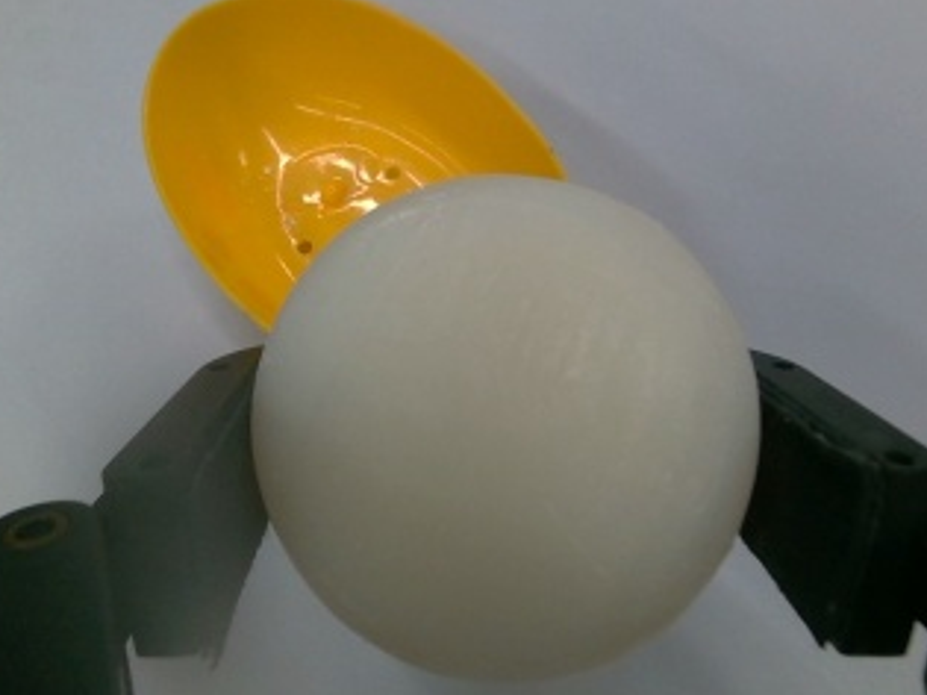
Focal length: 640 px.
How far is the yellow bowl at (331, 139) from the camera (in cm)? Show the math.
True span ≈ 8.3 cm
Edge pixels: (164, 204), (454, 53)
Span in pixels = √((454 − 164)² + (204 − 53)²) = 327 px
Depth = focal length × true span ÷ span in pixels = 640 × 8.3 ÷ 327 = 16.2 cm
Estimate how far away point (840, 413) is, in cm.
7.4
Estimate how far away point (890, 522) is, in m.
0.065
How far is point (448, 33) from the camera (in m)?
0.214
